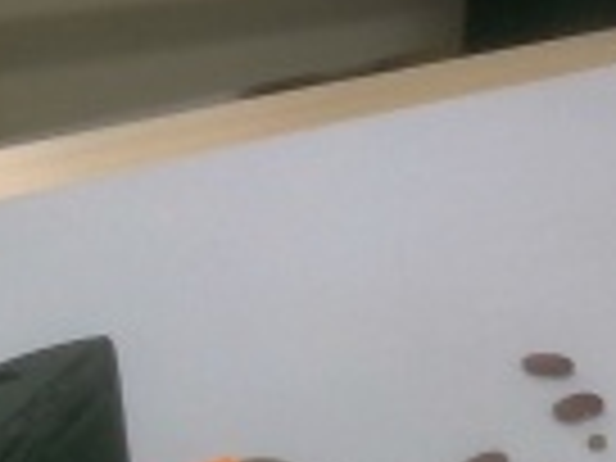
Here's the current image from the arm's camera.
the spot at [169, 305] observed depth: 14 in.
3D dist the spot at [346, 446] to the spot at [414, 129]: 9 in.
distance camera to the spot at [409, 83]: 24 in.
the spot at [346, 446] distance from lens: 11 in.
